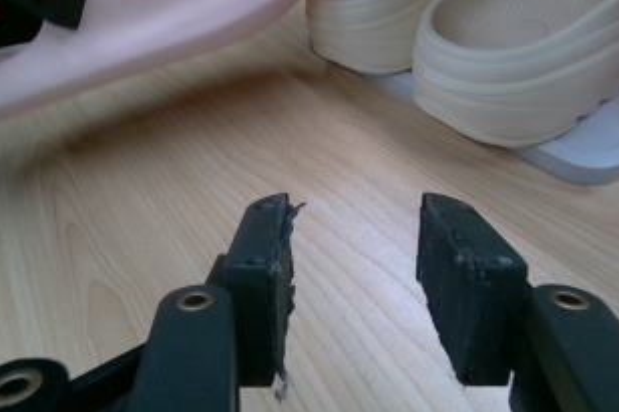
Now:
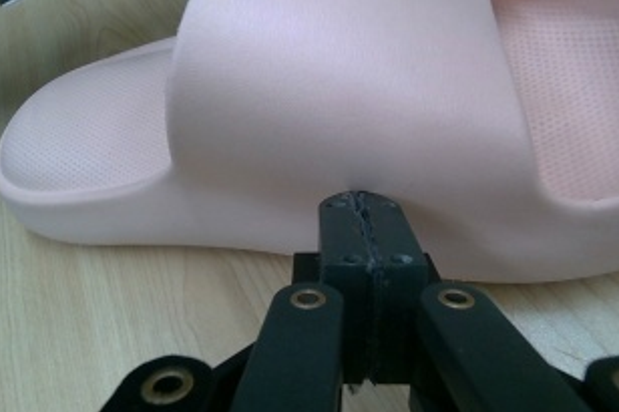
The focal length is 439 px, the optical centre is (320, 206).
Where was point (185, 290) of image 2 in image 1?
[89, 315]
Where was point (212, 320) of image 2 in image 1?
[105, 331]
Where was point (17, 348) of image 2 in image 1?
out of view
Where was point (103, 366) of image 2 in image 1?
hidden
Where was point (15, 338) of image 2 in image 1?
out of view
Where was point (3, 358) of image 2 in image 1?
out of view
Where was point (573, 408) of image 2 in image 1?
on the gripper
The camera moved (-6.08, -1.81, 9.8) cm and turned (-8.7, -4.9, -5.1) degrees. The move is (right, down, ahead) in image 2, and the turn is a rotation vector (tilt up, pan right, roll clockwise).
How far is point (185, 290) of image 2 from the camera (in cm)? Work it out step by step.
Same point in image 1: (89, 315)
Lens distortion: small
With the camera's turn undone = (89, 315) rotated by (8.7, 4.9, 5.1) degrees = (134, 226)
Disparity in y = 226 - 290 = -64 px
Pixels from centre = 226 - 206 = 20 px
Depth = (focal length * move down - pixels from centre * move ahead) / disparity = (439 * (-1.81) - 20 * 9.8) / (-64) = (-794.59 - 196) / (-64) = -990.59 / (-64) = 15.5 cm
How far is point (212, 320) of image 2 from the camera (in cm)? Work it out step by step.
Same point in image 1: (105, 331)
Lens distortion: small
With the camera's turn undone = (105, 331) rotated by (8.7, 4.9, 5.1) degrees = (148, 242)
Disparity in y = 242 - 320 = -78 px
Pixels from centre = 242 - 206 = 36 px
Depth = (focal length * move down - pixels from centre * move ahead) / disparity = (439 * (-1.81) - 36 * 9.8) / (-78) = (-794.59 - 352.8) / (-78) = -1147.39 / (-78) = 14.7 cm
